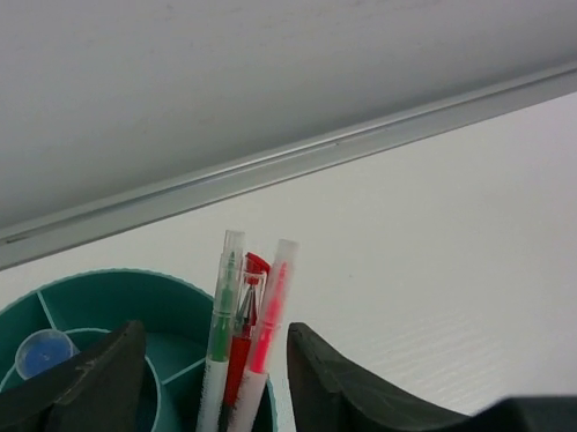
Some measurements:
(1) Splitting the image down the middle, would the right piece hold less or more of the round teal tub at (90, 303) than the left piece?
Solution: less
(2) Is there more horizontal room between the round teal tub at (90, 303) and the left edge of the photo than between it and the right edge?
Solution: no
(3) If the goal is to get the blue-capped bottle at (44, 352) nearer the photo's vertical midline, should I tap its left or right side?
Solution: left
